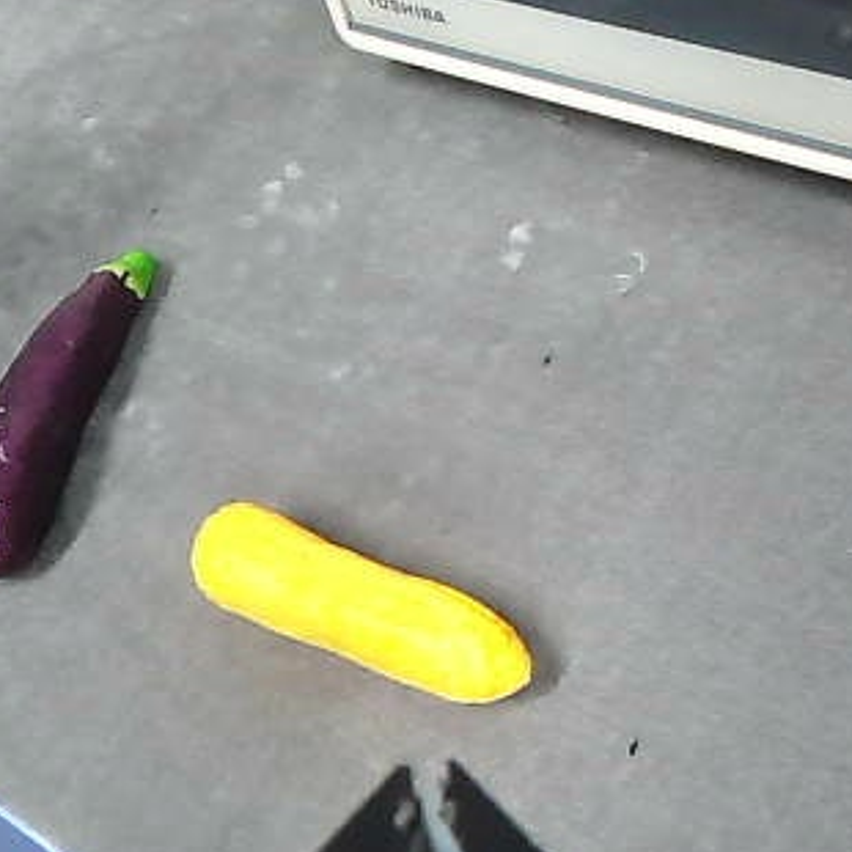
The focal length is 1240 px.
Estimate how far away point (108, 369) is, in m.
0.525
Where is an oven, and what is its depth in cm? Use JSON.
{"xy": [817, 9], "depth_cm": 41.2}
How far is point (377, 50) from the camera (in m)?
0.549
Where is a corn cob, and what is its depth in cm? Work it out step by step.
Pixel: (358, 606)
Endpoints: (196, 538), (533, 681)
Size in pixels = √((533 − 196)² + (681 − 538)²) = 366 px
Physical size ≈ 12.9 cm
Depth = focal length × physical size ÷ size in pixels = 1240 × 12.9 ÷ 366 = 43.7 cm
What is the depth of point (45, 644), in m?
0.474
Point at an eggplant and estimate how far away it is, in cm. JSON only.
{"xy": [37, 416], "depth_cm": 48.6}
